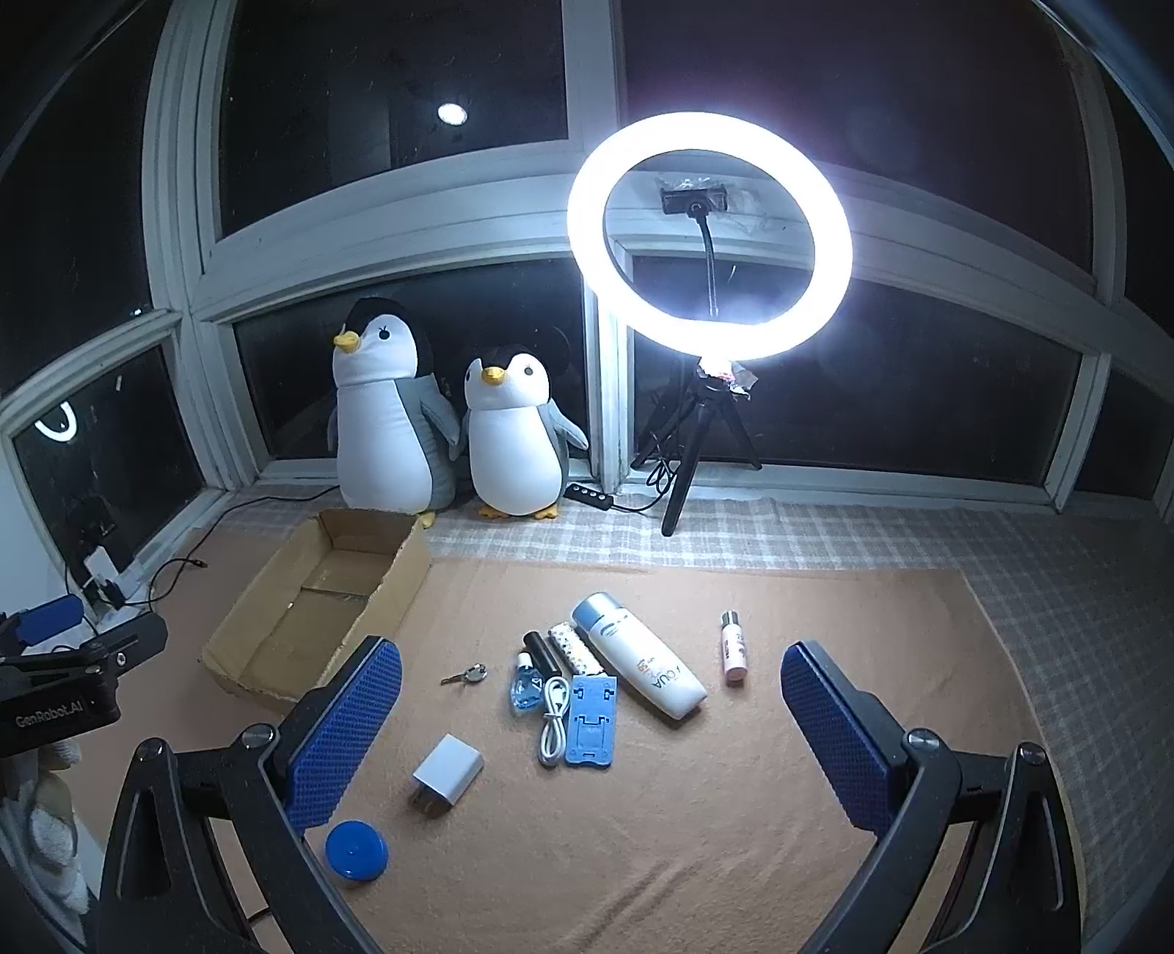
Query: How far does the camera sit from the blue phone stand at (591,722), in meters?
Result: 0.334 m
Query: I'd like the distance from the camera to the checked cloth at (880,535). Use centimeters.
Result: 52.8 cm
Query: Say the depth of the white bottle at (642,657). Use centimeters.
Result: 36.9 cm
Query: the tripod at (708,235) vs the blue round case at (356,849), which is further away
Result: the tripod
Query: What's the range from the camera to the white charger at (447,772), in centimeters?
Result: 28.4 cm
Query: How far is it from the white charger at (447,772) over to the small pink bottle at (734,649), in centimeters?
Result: 26.1 cm
